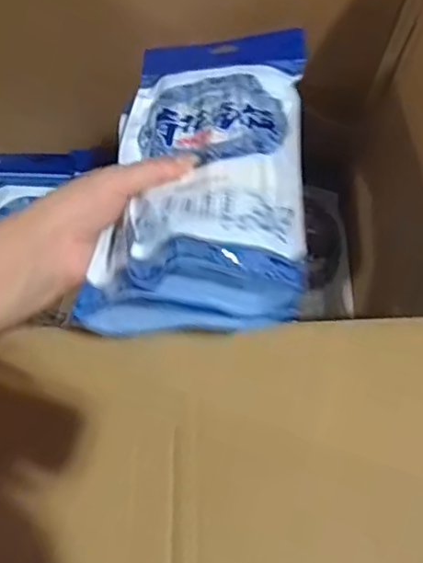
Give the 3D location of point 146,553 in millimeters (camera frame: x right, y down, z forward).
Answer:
(-37, 156, 359)

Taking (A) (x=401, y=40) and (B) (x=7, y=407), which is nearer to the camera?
(B) (x=7, y=407)

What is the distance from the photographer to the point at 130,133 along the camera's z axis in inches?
19.85

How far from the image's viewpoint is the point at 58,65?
1.050 metres

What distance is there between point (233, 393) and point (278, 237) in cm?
10.9

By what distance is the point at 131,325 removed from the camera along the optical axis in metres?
0.411

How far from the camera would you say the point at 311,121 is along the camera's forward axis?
2.752 feet

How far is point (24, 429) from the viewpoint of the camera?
405 millimetres

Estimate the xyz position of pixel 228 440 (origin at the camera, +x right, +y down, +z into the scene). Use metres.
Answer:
(0.011, 0.101, 0.400)

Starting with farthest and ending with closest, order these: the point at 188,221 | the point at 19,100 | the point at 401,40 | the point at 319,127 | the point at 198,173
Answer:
1. the point at 19,100
2. the point at 319,127
3. the point at 401,40
4. the point at 198,173
5. the point at 188,221

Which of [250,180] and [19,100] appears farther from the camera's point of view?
[19,100]

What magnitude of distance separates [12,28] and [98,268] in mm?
721

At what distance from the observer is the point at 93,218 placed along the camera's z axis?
41.5cm

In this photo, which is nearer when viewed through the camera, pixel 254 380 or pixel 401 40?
pixel 254 380

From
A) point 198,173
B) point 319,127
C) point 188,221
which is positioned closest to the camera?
point 188,221

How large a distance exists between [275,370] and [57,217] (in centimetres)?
17.8

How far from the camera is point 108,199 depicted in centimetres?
41.6

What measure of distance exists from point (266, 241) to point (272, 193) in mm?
53

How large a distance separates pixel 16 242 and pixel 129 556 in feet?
0.643

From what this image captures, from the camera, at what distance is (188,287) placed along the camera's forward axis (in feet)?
1.247

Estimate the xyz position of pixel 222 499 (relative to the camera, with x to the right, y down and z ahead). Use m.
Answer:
(0.006, 0.130, 0.375)

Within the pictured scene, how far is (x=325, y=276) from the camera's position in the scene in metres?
0.841

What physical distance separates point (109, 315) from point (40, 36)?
0.766 metres
